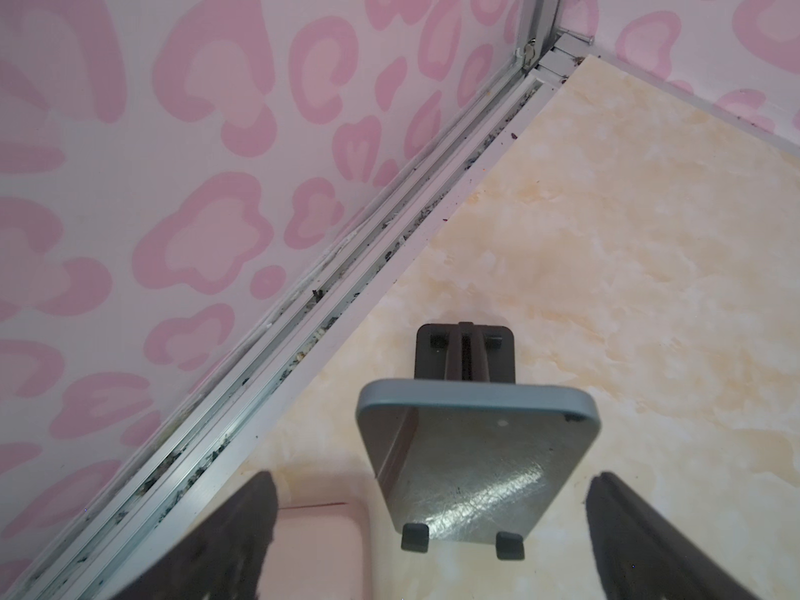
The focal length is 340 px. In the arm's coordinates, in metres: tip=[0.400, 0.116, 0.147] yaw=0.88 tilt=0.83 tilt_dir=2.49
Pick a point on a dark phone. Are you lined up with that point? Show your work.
Dark phone: pixel (478, 456)
Where the gripper would land if lowered straight down: (432, 480)
Gap right in the image ≈ 0.016 m
Gap up in the image ≈ 0.008 m
Image right, in the arm's axes = (cos(yaw), sin(yaw)) = (cos(0.88), sin(0.88)) = (0.637, 0.771)
Image up, in the arm's axes = (-sin(yaw), cos(yaw)) = (-0.771, 0.637)
Move = gap right × image right + gap up × image up = 0.016 × (0.637, 0.771) + 0.008 × (-0.771, 0.637) = (0.004, 0.017) m
Target = tip + move = (0.400, 0.116) + (0.004, 0.017) = (0.404, 0.133) m
Distance to move = √(0.004² + 0.017²) = 0.017 m
Lined up (within 0.02 m)? 0.017 < 0.02, so yes
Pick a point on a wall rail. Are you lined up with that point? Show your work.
Wall rail: pixel (328, 311)
Where the gripper would land if lowered straight down: (432, 480)
Gap right in the image ≈ -0.089 m
Gap up in the image ≈ 0.106 m
Image right, in the arm's axes = (cos(yaw), sin(yaw)) = (cos(0.88), sin(0.88)) = (0.637, 0.771)
Image up, in the arm's axes = (-sin(yaw), cos(yaw)) = (-0.771, 0.637)
Move = gap right × image right + gap up × image up = -0.089 × (0.637, 0.771) + 0.106 × (-0.771, 0.637) = (-0.138, -0.001) m
Target = tip + move = (0.400, 0.116) + (-0.138, -0.001) = (0.262, 0.115) m
Distance to move = √((-0.138)² + (-0.001)²) = 0.138 m
Lined up (within 0.02 m)? 0.138 ≥ 0.02, so no
